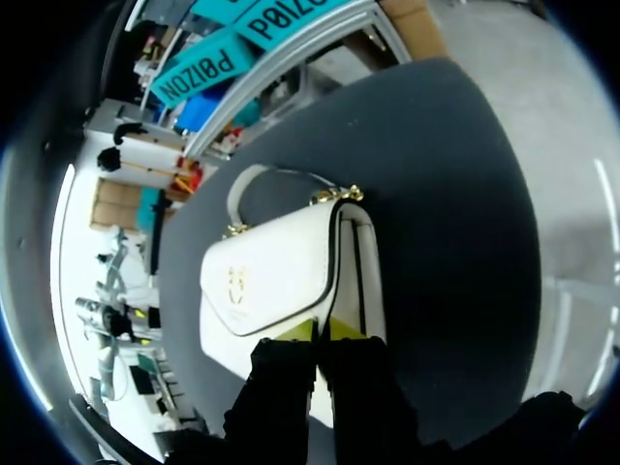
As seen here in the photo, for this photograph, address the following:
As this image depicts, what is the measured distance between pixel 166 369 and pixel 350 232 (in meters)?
2.963

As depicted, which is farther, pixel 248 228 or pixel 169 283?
pixel 169 283

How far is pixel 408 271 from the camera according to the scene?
0.129 meters

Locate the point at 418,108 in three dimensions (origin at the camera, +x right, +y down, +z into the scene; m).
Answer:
(0.083, -0.111, 0.132)

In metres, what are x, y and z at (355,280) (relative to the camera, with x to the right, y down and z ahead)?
(0.021, 0.024, 0.124)

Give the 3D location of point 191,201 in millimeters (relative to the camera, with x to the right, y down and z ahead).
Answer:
(-346, -104, 467)

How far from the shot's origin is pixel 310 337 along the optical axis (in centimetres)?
8.8

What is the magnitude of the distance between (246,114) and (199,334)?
2090 millimetres

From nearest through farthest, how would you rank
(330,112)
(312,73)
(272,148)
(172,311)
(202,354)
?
(330,112), (272,148), (202,354), (172,311), (312,73)

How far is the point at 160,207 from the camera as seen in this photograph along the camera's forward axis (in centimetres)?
126.9

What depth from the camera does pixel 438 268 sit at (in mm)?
116

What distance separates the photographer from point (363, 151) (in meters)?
0.162

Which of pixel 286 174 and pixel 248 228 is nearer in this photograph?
pixel 286 174

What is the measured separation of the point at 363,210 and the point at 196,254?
391mm

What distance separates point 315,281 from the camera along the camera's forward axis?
0.117 meters

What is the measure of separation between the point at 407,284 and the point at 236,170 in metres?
0.303

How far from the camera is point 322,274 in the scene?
11.5 cm

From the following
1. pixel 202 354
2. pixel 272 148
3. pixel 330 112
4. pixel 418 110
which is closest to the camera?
pixel 418 110

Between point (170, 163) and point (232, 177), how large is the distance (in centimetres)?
389.1

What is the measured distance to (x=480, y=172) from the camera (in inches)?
4.02

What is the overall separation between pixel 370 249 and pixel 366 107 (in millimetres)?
140

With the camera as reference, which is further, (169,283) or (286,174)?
(169,283)

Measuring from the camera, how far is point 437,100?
0.399 ft
